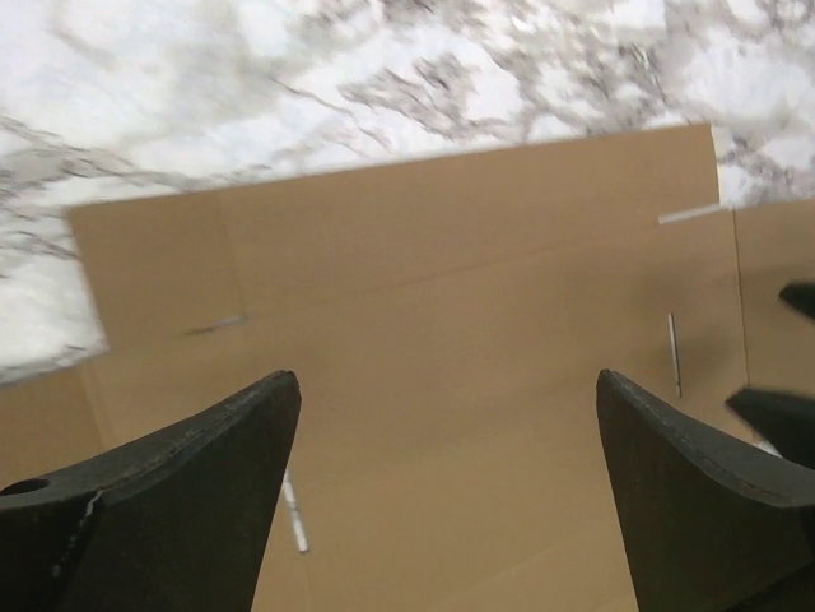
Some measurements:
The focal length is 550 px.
From the fingertips, the distance to the cardboard @ (450, 281) comes to 0.15 m.
